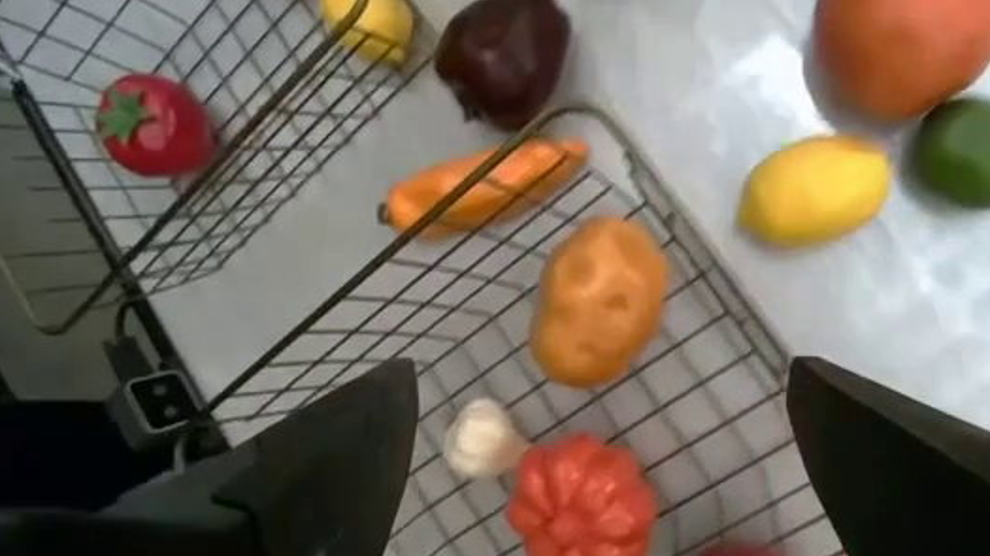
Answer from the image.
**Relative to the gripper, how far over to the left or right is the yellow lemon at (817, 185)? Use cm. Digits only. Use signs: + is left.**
-11.4

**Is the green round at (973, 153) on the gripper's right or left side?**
right

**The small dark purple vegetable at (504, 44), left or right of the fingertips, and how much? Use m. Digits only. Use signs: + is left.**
+0.032

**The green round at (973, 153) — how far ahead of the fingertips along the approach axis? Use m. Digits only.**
0.176

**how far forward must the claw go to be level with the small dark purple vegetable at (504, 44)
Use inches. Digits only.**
9.3

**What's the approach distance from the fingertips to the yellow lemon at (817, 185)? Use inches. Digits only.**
7.2

